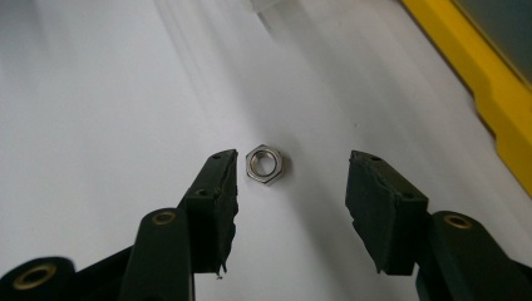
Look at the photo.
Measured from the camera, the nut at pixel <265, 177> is 16 centimeters away.
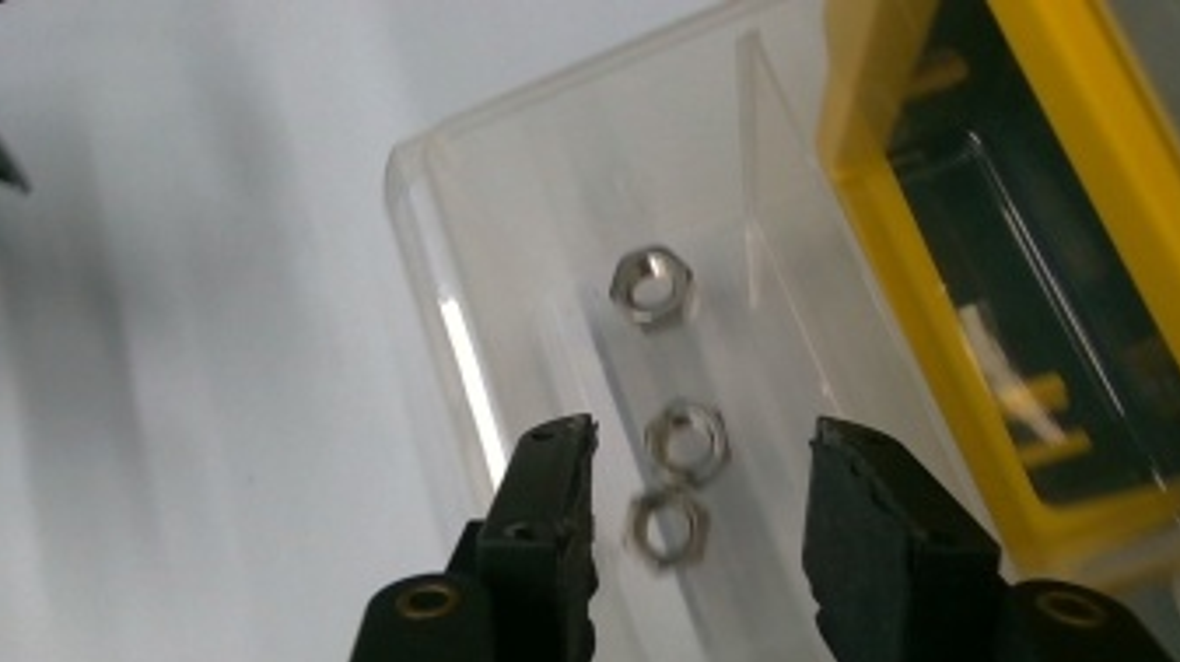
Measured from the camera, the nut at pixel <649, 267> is 20 centimeters away.
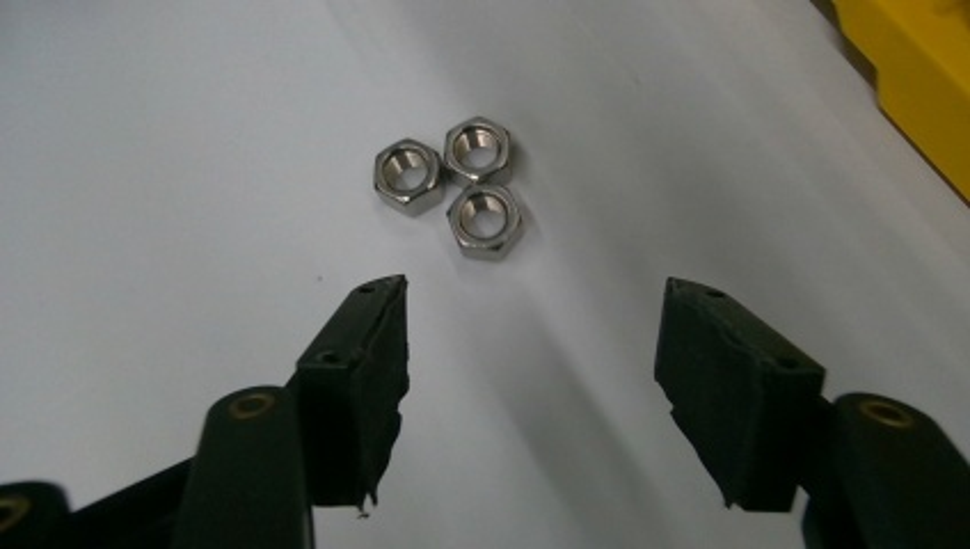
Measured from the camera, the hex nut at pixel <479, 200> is 16 centimeters away.
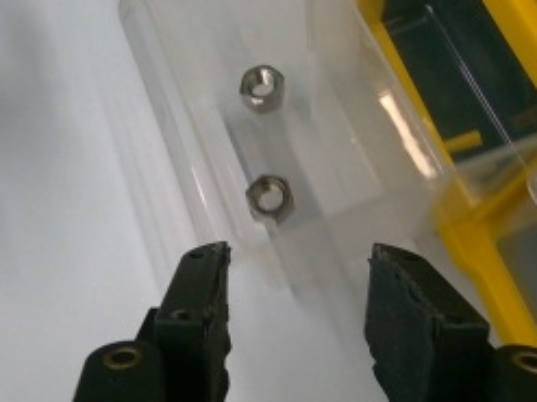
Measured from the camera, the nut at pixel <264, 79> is 23 centimeters away.
